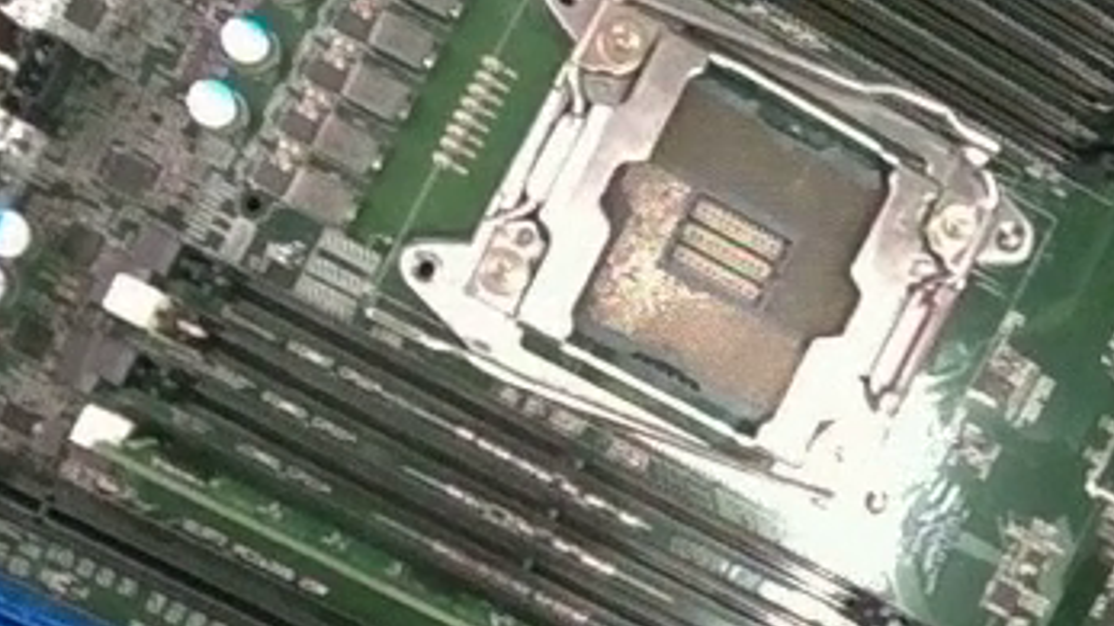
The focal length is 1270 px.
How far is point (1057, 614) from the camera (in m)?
0.245
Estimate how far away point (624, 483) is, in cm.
23.2
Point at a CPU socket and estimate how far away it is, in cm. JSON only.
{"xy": [727, 242], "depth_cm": 23.3}
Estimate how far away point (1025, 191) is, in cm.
24.0
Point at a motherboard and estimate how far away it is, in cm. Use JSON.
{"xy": [557, 235], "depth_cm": 22.4}
